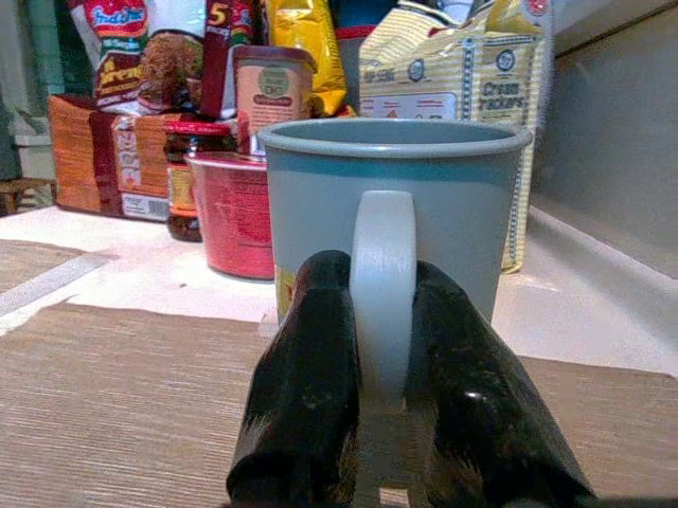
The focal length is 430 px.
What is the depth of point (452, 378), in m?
0.061
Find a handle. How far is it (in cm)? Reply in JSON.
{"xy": [385, 233], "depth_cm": 8.5}
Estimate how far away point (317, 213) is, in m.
0.114
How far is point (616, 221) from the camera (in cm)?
31.4
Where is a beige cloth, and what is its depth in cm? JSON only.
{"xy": [123, 401], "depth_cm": 16.6}
